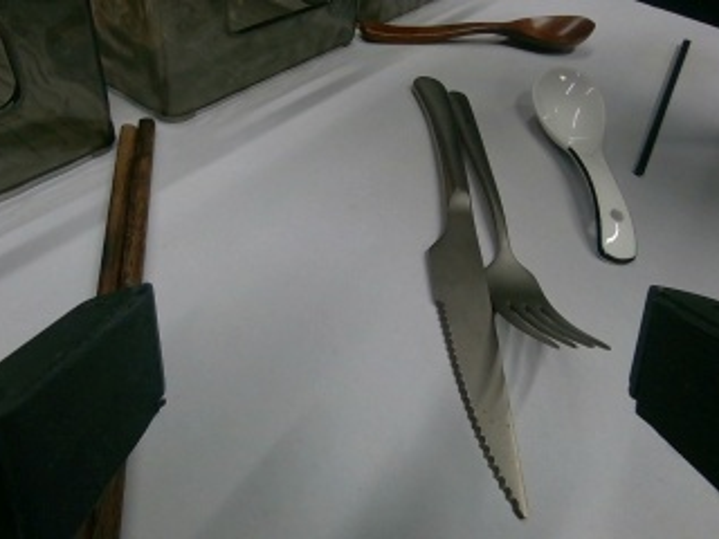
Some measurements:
depth of point [695, 86] ... 35.5 cm
point [619, 248] camera depth ... 20.6 cm
point [32, 81] vs point [614, 203] closest ... Point [32, 81]
distance camera to point [511, 466] ... 13.9 cm
depth of point [210, 185] ... 19.7 cm
point [149, 46] depth from viewpoint ... 19.4 cm
spatial distance point [614, 203] to point [149, 46] ... 20.7 cm
